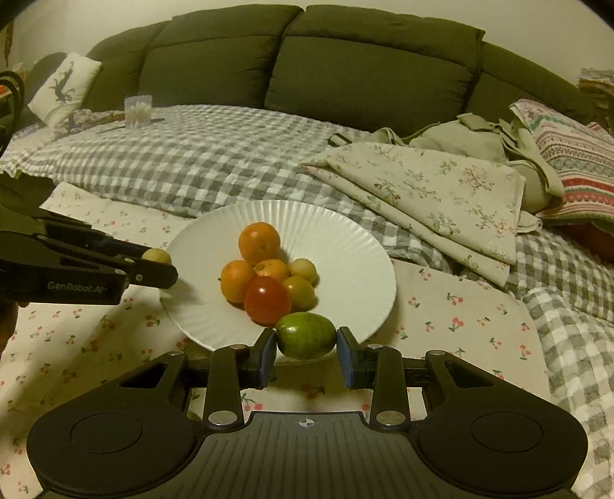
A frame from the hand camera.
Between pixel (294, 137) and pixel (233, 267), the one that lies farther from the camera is pixel (294, 137).
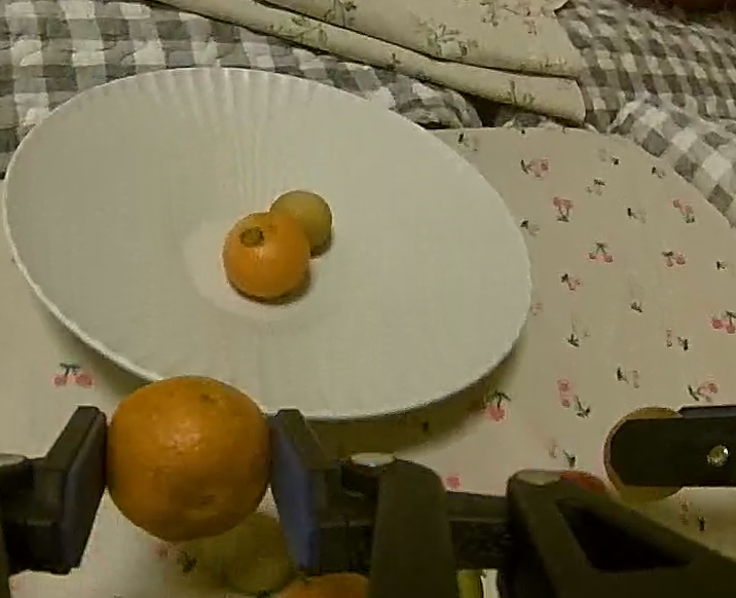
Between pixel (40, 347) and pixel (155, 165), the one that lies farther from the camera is pixel (155, 165).
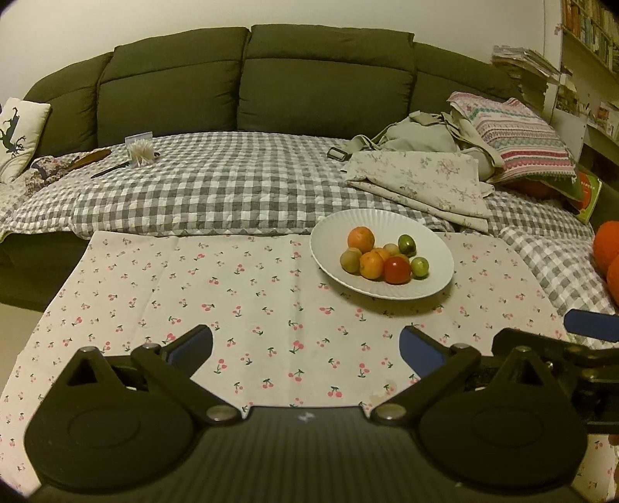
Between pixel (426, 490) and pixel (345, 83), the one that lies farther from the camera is pixel (345, 83).
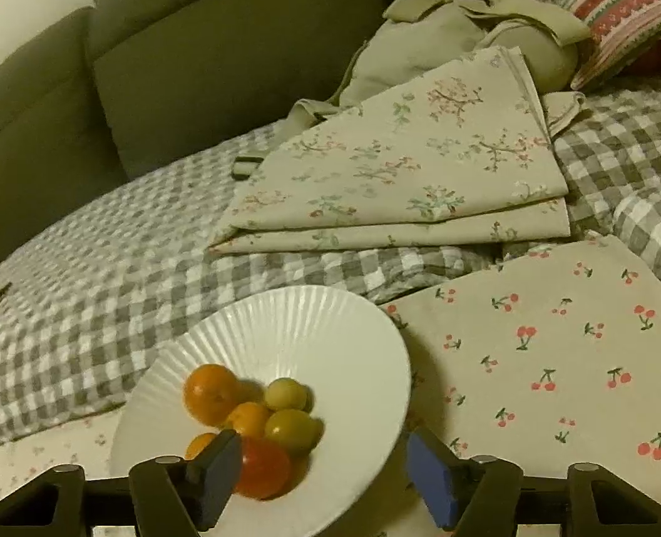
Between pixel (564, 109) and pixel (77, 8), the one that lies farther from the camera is pixel (77, 8).
